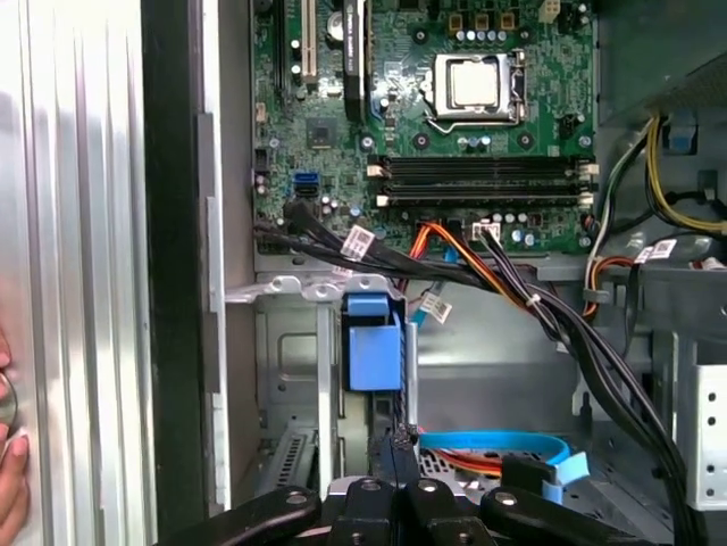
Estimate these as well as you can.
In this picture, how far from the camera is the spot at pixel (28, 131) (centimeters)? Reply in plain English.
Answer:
The estimated depth of the spot at pixel (28, 131) from the camera is 33.6 cm.
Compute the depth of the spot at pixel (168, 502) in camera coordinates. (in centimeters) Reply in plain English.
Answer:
From where the picture was taken, the spot at pixel (168, 502) is about 17.0 cm away.
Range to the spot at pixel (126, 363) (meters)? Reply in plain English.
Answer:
The z-distance from the camera to the spot at pixel (126, 363) is 0.344 m.
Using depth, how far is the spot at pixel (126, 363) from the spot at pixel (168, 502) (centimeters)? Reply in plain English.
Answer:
The spot at pixel (168, 502) lies at a distance from the spot at pixel (126, 363) of about 20.6 cm.
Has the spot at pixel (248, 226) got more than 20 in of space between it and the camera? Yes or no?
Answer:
no
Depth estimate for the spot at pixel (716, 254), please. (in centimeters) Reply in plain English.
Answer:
In this image, the depth of the spot at pixel (716, 254) is roughly 31.2 cm.
